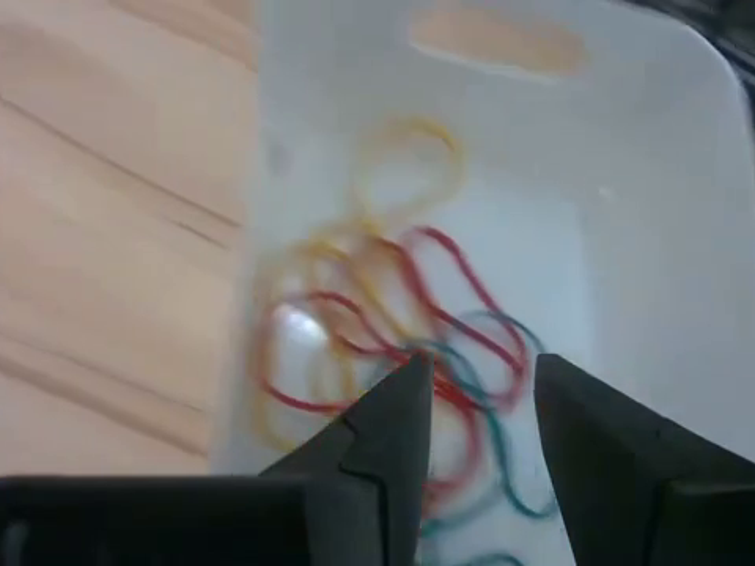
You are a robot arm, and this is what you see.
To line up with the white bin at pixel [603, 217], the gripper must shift right.
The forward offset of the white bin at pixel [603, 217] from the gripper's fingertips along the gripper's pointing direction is 12.3cm.
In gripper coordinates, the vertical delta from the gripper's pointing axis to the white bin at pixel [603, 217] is 0.5cm up.
